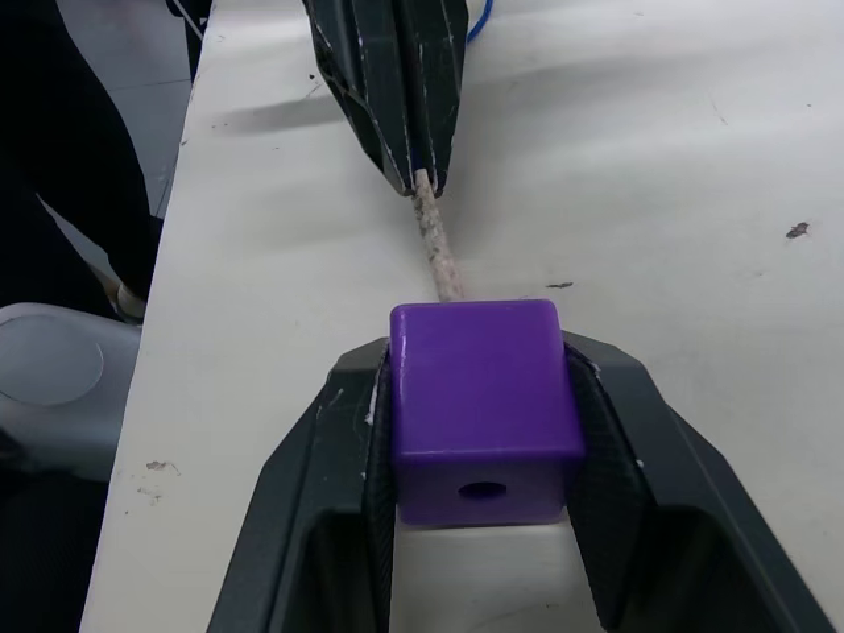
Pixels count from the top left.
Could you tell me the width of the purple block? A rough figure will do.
3 centimeters.

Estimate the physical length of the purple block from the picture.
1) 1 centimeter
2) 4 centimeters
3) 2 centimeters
2) 4 centimeters

